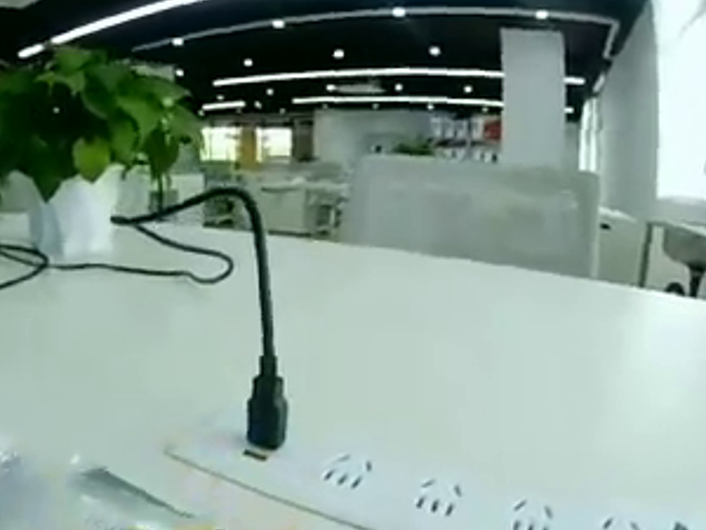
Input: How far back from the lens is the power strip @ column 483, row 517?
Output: Around 182 millimetres.
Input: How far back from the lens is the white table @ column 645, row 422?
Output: Around 263 millimetres.
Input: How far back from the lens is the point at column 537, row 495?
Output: Around 196 millimetres.
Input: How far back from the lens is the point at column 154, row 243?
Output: Around 736 millimetres.
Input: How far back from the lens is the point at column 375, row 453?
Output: Around 225 millimetres.
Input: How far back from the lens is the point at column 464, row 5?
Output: Around 4447 millimetres.
